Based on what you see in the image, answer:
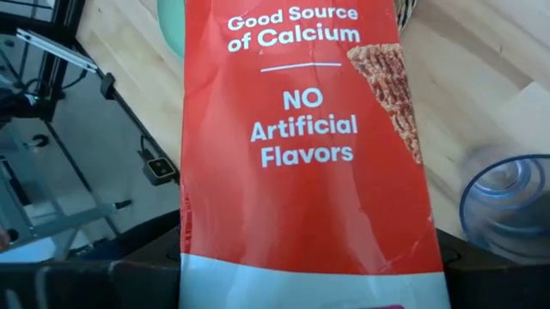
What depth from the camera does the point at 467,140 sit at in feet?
1.053

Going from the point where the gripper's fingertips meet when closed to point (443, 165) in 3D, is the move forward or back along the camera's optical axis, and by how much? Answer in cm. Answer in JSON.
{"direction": "forward", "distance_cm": 22.8}

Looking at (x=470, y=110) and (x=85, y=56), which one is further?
(x=85, y=56)

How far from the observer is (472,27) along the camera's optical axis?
0.301 metres

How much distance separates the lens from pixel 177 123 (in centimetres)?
54.5

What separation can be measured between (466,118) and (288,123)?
0.340 metres

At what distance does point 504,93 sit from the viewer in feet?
0.975

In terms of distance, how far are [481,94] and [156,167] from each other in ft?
1.711

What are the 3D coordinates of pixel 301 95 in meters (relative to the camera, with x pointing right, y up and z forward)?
(0.006, 0.014, 0.062)

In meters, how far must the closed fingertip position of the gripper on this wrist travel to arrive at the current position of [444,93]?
0.302

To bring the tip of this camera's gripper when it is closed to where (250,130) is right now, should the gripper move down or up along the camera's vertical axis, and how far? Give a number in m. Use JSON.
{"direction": "up", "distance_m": 0.024}

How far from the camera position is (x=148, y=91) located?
1.873 feet

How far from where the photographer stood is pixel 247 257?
57mm

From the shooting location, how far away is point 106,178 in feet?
7.088

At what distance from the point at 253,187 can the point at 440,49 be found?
351mm

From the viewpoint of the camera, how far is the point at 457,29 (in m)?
0.307

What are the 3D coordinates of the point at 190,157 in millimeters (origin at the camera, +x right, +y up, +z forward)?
(-20, 0, 67)

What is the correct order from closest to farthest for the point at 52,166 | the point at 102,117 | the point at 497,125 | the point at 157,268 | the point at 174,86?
the point at 157,268 < the point at 497,125 < the point at 174,86 < the point at 102,117 < the point at 52,166

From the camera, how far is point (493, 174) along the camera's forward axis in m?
0.309

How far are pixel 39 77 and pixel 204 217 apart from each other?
0.936 m

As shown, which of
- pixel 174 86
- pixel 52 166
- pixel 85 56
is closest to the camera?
pixel 174 86

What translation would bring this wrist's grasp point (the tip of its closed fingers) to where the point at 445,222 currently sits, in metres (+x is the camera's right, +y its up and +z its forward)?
(0.207, -0.065, 0.237)

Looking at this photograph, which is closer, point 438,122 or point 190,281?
point 190,281

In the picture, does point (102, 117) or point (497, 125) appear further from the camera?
point (102, 117)

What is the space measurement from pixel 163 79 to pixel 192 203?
0.541m

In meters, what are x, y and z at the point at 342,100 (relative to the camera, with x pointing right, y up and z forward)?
(0.016, 0.012, 0.062)

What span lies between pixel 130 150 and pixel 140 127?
1534mm
